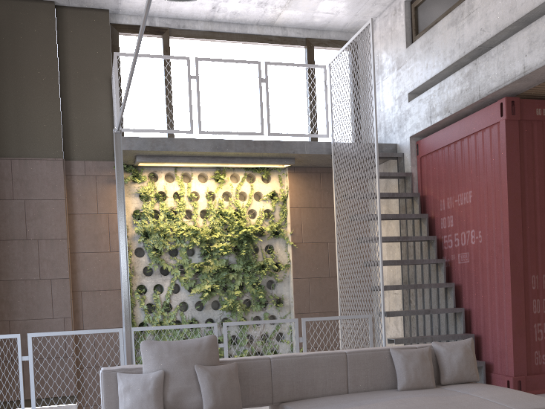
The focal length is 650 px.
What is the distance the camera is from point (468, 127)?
24.8ft

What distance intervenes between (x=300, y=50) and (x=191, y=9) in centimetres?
168

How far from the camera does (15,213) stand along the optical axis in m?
8.31

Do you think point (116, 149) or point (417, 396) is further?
point (116, 149)

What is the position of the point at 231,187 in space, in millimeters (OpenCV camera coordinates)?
(-580, -232, 9377)

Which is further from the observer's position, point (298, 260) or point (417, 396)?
point (298, 260)

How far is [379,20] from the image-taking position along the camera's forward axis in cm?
968

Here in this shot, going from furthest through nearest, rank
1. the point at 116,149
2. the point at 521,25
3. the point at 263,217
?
the point at 263,217 > the point at 521,25 > the point at 116,149

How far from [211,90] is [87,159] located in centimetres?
200

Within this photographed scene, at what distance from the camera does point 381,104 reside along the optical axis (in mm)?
9575

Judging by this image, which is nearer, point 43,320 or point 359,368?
point 359,368

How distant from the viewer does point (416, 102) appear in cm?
858

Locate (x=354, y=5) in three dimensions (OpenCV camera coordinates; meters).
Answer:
(1.11, -2.63, 9.35)

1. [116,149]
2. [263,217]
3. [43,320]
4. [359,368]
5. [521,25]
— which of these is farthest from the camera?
[263,217]

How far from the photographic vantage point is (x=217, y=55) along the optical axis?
9639 mm

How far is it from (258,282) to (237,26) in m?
3.62

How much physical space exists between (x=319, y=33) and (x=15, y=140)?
4.54m

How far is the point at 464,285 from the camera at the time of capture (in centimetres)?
754

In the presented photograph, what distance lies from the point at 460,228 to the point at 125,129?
13.6ft

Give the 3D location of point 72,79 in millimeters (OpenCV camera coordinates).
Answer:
(-2591, -1585, 8902)

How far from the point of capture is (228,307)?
29.5ft

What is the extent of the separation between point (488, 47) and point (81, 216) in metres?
5.31

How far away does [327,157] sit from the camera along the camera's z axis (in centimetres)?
895
